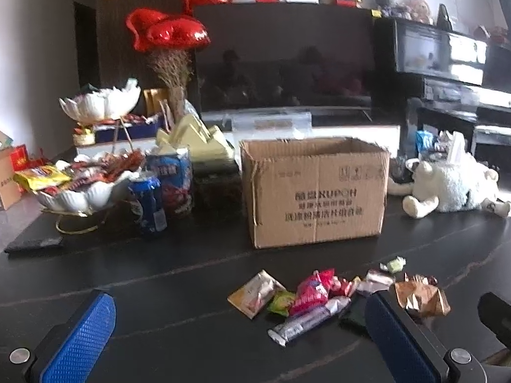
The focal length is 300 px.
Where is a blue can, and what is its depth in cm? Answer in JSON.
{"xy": [146, 190], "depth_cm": 51.8}
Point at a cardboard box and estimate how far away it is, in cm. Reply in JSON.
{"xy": [313, 190], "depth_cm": 45.0}
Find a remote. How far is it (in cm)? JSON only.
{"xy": [55, 241], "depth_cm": 52.4}
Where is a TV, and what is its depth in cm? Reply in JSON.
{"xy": [269, 54], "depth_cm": 169.9}
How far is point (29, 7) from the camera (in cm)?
204.7
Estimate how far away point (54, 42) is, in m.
2.682
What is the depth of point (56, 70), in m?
2.823
